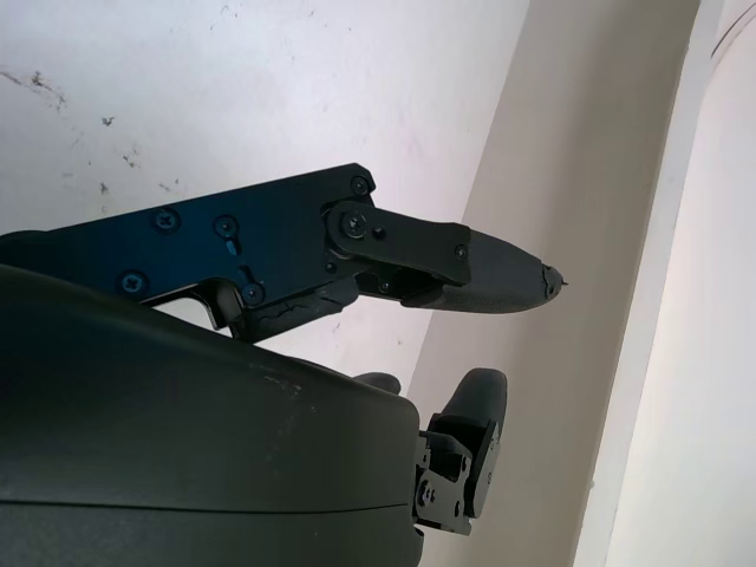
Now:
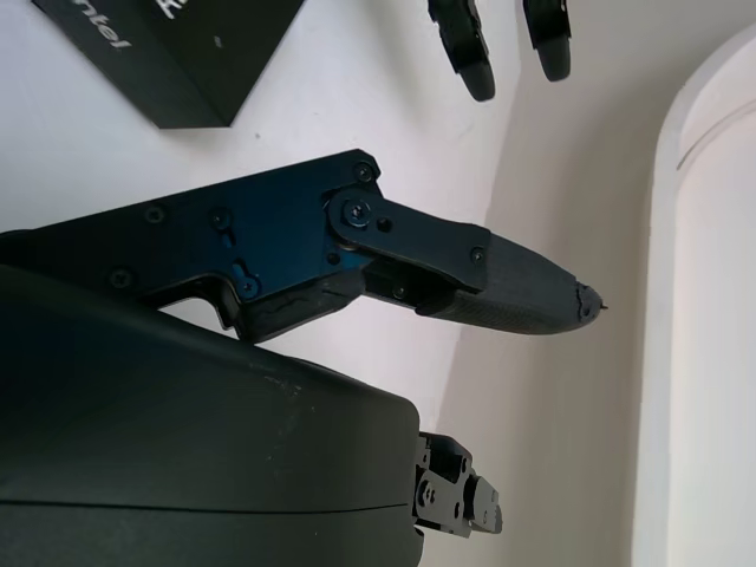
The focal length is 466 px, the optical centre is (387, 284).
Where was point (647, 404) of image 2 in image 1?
[637, 289]
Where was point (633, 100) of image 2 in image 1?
out of view
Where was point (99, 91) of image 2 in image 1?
out of view
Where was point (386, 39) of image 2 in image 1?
out of view
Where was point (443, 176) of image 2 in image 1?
[456, 53]
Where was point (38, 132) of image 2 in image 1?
out of view
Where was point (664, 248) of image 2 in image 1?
[680, 140]
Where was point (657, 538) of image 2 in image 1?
[626, 403]
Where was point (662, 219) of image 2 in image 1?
[683, 110]
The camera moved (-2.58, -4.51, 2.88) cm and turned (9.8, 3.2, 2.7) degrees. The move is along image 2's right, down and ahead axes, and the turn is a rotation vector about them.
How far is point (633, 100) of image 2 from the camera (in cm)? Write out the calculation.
Match in image 1: out of view, so can't triangulate
Depth by eye ≈ 75.5 cm
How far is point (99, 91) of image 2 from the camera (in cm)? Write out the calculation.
Match in image 1: out of view, so can't triangulate
Depth by eye ≈ 17.4 cm
